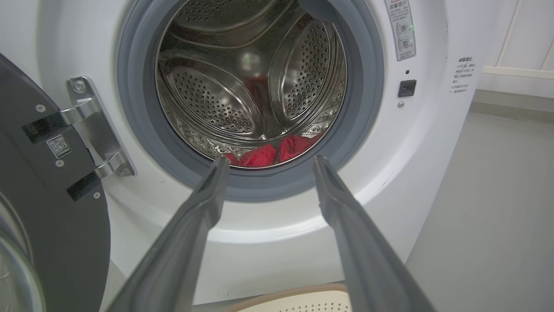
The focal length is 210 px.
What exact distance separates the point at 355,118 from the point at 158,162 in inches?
11.70

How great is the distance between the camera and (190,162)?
1.142 ft

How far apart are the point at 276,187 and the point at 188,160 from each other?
152 millimetres

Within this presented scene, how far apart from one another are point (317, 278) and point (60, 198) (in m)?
0.499

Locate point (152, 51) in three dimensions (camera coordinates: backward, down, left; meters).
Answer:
(-0.251, -0.117, 0.147)

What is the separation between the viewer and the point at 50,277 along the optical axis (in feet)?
0.668

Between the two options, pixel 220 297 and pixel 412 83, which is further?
pixel 220 297

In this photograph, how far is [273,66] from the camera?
630 millimetres

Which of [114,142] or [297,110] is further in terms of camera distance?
[297,110]

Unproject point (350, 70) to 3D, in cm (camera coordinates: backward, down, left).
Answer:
(-30.9, -11.5, -10.9)

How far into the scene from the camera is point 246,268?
0.441 m

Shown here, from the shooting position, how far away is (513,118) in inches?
43.49

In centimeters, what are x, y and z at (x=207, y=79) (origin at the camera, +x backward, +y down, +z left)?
(-62.2, -20.7, 19.9)

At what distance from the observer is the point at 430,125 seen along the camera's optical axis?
0.308 m

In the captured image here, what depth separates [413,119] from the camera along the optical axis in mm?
319

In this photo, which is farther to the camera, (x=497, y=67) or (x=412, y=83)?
(x=497, y=67)

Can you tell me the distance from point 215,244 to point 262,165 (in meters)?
0.178

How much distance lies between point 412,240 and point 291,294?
0.952ft

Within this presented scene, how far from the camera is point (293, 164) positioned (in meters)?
0.422

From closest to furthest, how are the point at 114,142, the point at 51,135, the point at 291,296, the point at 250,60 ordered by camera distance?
the point at 51,135
the point at 114,142
the point at 291,296
the point at 250,60

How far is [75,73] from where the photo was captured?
240mm

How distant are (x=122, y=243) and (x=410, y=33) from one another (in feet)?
1.756

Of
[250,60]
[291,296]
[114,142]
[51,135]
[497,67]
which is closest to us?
[51,135]
